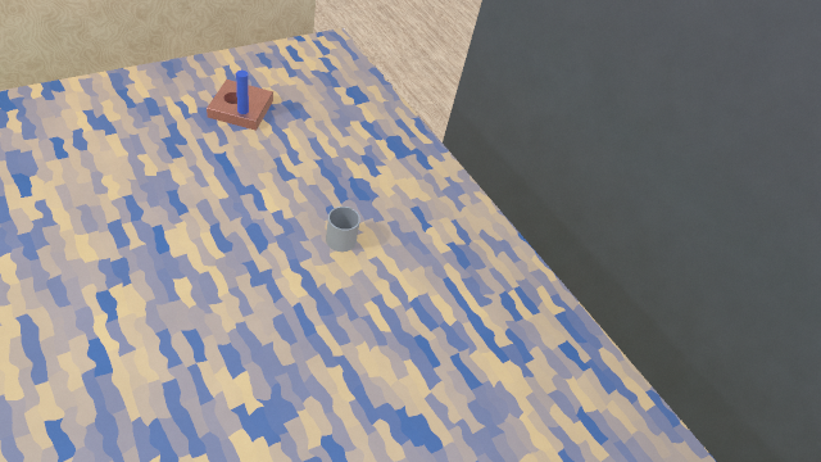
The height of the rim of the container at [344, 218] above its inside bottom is 35 mm.
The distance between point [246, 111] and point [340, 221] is 215 mm.
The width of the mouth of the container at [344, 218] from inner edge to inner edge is 33 mm.
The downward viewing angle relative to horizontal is 48 deg.
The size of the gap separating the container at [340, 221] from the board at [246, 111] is 193 mm.
